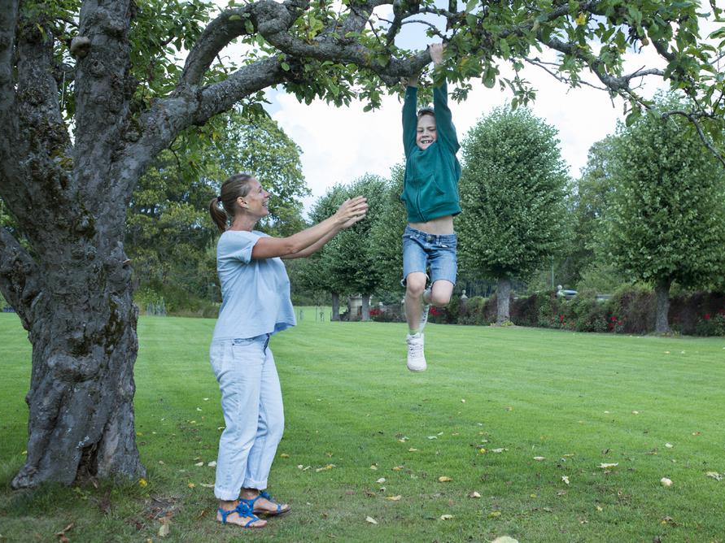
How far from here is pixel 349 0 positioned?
652cm

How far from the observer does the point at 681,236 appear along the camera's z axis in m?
27.6

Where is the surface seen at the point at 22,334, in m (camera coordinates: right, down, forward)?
(-10.89, 2.02, 22.72)

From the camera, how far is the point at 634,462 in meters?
6.88

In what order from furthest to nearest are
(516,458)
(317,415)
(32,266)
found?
(317,415), (516,458), (32,266)

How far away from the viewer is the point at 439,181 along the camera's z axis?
5752 millimetres

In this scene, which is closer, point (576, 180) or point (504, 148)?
point (504, 148)

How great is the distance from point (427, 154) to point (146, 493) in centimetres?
359

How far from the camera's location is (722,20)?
16.8ft

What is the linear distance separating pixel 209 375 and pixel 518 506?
9.64 m

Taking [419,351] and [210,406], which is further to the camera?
[210,406]

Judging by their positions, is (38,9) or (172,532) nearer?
(172,532)

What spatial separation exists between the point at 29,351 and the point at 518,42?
16712 mm

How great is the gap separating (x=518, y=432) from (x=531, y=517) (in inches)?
125

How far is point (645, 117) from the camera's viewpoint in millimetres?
27893

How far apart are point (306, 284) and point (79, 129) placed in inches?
1863

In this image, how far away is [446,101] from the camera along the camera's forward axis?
5.91 meters

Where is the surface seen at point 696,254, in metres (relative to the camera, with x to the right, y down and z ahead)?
(13.18, -0.66, 27.14)

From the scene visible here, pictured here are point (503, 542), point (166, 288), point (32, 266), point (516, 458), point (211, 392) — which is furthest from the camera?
point (166, 288)

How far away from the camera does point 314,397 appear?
1133 centimetres

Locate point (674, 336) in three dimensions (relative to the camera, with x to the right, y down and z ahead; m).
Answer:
(12.91, 2.68, 28.55)

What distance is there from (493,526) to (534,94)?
12.8 ft

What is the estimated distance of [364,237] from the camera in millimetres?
48862
